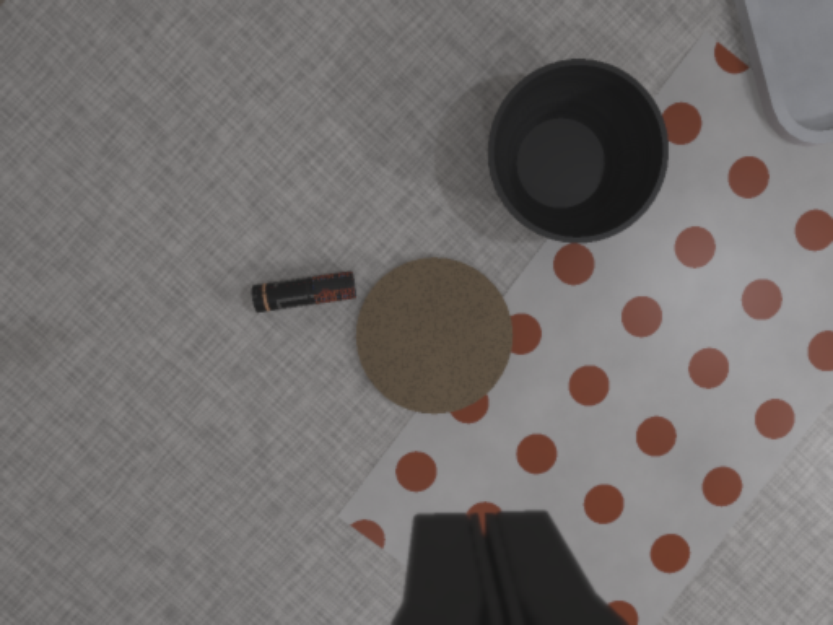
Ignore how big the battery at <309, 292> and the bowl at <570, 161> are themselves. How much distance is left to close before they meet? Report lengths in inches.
4.1 inches
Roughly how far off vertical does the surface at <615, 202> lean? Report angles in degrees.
30°
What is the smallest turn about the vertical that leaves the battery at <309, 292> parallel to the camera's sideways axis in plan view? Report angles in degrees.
8°
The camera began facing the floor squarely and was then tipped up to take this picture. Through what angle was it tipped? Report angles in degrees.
4°
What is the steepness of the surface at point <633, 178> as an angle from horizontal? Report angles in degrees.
63°
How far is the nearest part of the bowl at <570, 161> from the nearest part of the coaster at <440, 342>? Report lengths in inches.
1.8 inches
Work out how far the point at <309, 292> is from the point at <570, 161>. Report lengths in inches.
7.4 inches
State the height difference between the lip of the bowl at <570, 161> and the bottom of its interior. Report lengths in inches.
1.7 inches
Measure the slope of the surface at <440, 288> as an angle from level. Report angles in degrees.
0°
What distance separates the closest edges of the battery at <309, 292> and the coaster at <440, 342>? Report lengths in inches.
0.2 inches
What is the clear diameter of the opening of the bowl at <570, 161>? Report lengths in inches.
3.9 inches
